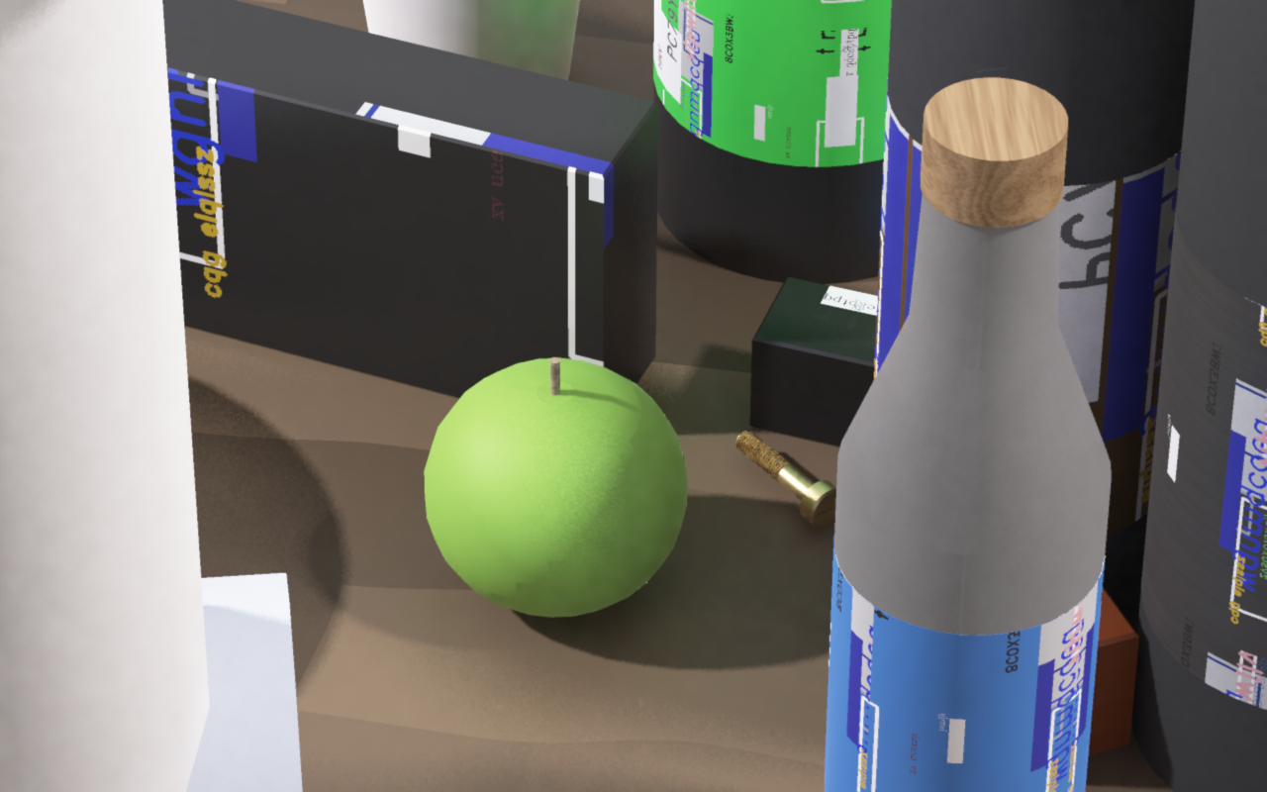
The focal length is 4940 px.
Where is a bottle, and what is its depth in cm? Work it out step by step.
Position in the image: (972, 487)
Endpoints: (846, 431), (1103, 443)
Span in the image = sqrt((1103 - 846)^2 + (443 - 431)^2) = 257 px
Physical span: about 5.6 cm
Distance from the camera = focal length * physical span / span in the image = 4940 * 5.6 / 257 = 107.6 cm
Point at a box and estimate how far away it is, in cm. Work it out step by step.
Position in the image: (406, 201)
Endpoints: (362, 372), (440, 49)
Span in the image = sqrt((440 - 362)^2 + (372 - 49)^2) = 332 px
Physical span: about 9.2 cm
Distance from the camera = focal length * physical span / span in the image = 4940 * 9.2 / 332 = 136.9 cm
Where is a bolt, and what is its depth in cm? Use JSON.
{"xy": [792, 480], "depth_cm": 128.4}
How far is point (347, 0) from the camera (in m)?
1.471
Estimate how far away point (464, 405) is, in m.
1.234
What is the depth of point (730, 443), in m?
1.308
